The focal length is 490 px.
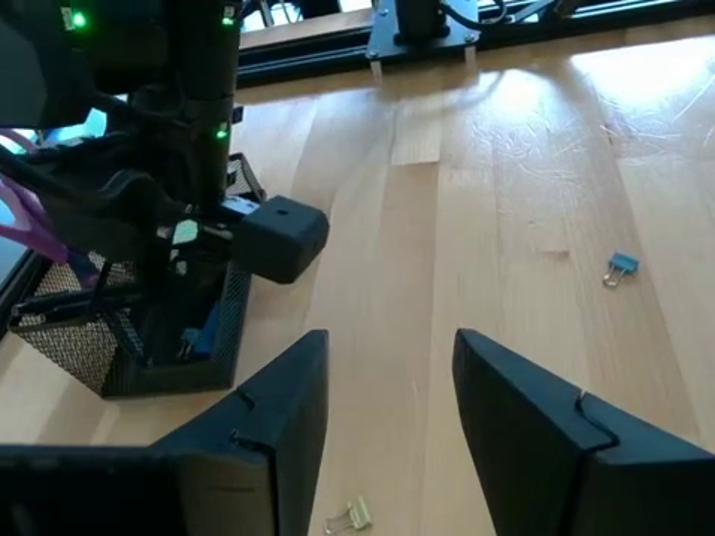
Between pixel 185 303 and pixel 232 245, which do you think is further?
pixel 185 303

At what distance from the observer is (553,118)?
1.469 ft

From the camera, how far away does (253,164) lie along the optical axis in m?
0.505

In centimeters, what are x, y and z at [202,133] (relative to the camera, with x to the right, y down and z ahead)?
(-8.2, -7.0, 25.1)

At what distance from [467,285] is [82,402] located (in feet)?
0.975

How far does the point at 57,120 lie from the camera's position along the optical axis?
0.190 m

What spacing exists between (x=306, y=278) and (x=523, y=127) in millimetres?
245

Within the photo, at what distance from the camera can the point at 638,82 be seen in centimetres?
45.4

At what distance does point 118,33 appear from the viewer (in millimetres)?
190

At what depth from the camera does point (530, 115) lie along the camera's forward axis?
458mm

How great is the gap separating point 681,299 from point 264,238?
25.8cm

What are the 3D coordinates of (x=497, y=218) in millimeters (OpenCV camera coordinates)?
(109, -38, 383)

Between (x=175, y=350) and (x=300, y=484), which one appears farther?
(x=175, y=350)

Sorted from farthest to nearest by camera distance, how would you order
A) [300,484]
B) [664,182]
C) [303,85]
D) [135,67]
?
1. [303,85]
2. [664,182]
3. [135,67]
4. [300,484]

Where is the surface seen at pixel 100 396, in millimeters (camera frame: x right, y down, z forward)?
(-186, 93, 340)

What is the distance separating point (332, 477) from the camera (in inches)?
10.98

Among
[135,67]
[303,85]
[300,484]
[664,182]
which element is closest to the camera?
[300,484]

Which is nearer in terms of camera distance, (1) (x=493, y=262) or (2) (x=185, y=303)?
(2) (x=185, y=303)

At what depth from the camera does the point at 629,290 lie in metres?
0.319

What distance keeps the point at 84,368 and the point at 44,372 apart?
9.9 cm

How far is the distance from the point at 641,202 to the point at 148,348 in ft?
1.200

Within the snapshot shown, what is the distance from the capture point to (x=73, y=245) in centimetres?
24.6

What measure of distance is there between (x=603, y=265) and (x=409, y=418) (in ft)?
0.560
